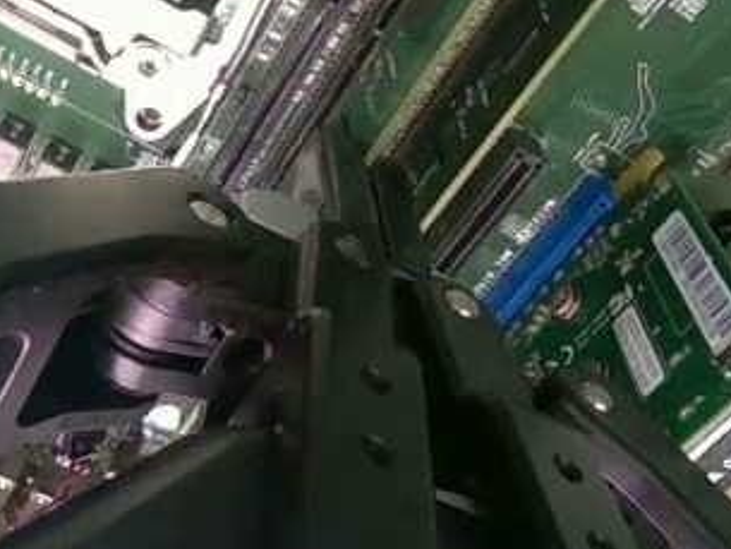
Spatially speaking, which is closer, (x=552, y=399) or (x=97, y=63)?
(x=552, y=399)

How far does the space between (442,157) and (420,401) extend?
8.9cm

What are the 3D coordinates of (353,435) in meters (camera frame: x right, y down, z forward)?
(-0.001, 0.015, 0.087)

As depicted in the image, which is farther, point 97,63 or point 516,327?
point 516,327

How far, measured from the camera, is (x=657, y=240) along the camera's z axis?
17.3 cm

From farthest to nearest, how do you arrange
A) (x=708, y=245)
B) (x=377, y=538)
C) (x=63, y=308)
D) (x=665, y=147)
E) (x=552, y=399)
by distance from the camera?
1. (x=665, y=147)
2. (x=708, y=245)
3. (x=552, y=399)
4. (x=63, y=308)
5. (x=377, y=538)

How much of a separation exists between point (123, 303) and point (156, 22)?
83 millimetres

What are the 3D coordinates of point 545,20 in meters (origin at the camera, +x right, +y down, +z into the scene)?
(0.031, -0.044, 0.165)

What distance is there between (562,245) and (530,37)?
0.05 m

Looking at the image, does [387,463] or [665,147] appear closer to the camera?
[387,463]

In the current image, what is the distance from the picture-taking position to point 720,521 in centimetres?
11.3

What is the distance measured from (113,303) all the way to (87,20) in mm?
85

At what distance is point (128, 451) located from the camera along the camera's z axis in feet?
0.80

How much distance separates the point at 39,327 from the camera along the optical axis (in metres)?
0.10

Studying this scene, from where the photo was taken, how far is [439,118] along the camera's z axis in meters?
0.18

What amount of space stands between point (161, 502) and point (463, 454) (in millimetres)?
41

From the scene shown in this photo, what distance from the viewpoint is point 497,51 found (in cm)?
17.5

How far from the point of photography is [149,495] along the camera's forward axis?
0.254ft

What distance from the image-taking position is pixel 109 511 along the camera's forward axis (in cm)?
7.4

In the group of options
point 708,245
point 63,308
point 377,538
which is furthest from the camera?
point 708,245

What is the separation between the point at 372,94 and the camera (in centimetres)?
17.9

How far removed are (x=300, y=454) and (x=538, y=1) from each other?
0.370 ft

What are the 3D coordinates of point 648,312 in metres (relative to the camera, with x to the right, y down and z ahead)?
(0.047, 0.006, 0.166)
